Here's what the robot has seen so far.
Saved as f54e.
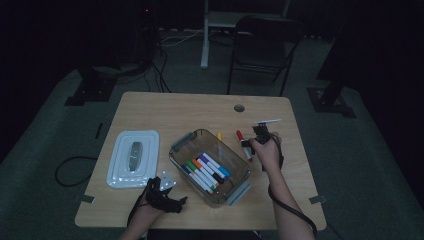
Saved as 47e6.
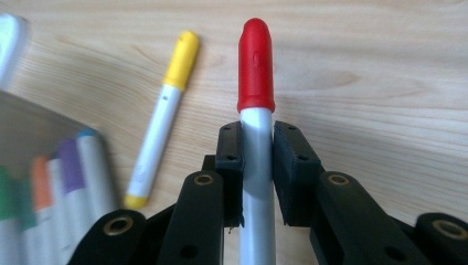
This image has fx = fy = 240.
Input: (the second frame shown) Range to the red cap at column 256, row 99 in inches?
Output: I'd say 4.0 inches.
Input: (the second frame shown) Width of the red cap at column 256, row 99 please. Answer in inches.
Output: About 0.6 inches, judging by the image.
